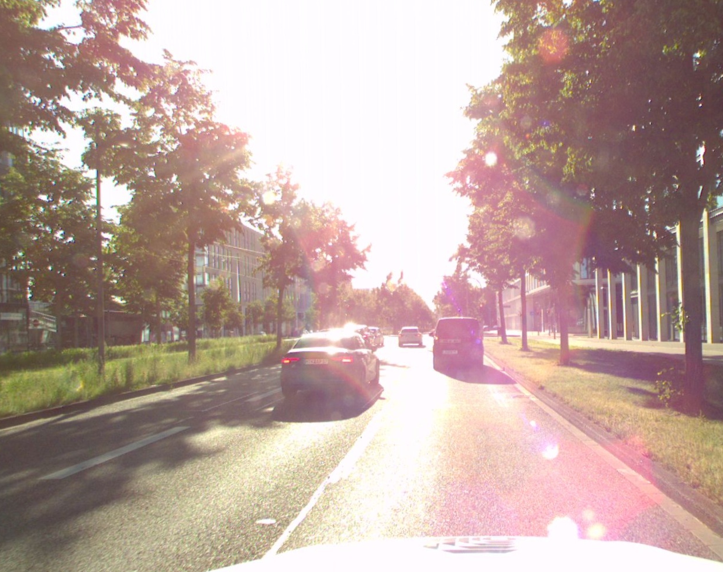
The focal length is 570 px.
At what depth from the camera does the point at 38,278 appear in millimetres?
29560

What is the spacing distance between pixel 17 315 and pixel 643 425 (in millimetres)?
70002

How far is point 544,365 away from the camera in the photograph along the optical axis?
16.9 m

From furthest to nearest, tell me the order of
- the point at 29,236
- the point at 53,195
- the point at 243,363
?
the point at 29,236
the point at 53,195
the point at 243,363

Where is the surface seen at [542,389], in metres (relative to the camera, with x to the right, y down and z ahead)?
(3.80, 2.11, 11.22)

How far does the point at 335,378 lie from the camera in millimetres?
11341

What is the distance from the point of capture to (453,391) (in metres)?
12.1

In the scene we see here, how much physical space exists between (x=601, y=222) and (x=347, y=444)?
1461cm

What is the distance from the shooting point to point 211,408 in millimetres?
10845

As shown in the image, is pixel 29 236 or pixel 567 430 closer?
pixel 567 430

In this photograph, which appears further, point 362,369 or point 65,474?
point 362,369

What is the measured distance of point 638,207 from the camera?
1662 cm

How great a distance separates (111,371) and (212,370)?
3789 mm

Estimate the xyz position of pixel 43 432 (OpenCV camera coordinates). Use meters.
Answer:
(-4.50, 2.15, 9.12)

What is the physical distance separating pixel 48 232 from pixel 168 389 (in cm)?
1847

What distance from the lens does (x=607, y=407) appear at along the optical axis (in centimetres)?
796

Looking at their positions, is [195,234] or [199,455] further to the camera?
[195,234]

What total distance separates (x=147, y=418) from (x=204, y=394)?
317 centimetres

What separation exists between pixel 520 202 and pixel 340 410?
11.6m

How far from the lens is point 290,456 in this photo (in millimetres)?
6625

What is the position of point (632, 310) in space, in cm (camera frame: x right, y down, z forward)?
(2219, 193, 4306)

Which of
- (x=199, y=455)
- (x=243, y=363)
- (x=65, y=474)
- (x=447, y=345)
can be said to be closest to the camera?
(x=65, y=474)

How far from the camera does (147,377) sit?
51.4 feet
